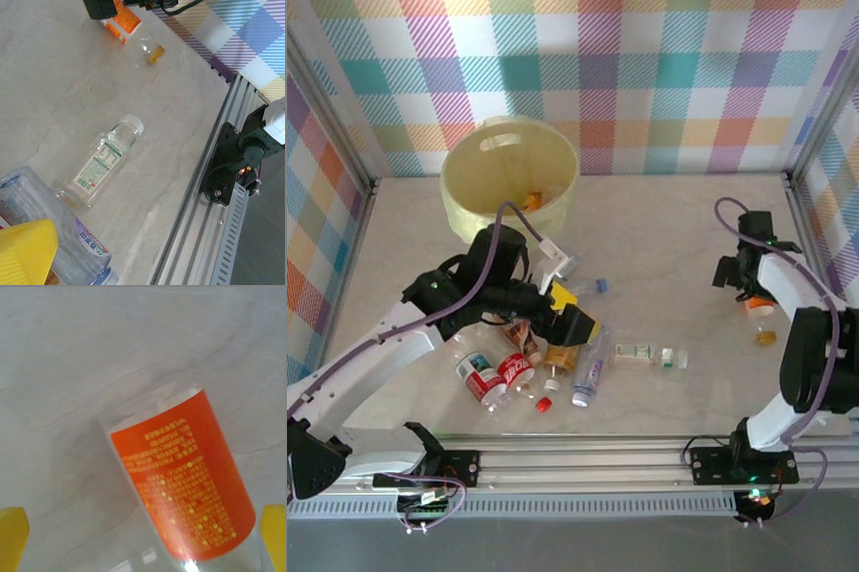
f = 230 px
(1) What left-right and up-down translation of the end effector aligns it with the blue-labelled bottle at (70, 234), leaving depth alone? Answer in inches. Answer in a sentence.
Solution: The offset is 4.7 in left and 5.6 in down.
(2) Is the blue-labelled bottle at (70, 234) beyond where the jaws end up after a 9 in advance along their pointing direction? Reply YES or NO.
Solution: NO.
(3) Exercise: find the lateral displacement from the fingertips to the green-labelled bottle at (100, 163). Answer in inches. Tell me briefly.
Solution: Around 3.6 in left.
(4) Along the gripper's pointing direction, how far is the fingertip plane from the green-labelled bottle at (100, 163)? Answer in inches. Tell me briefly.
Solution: 7.7 in in the pointing direction.
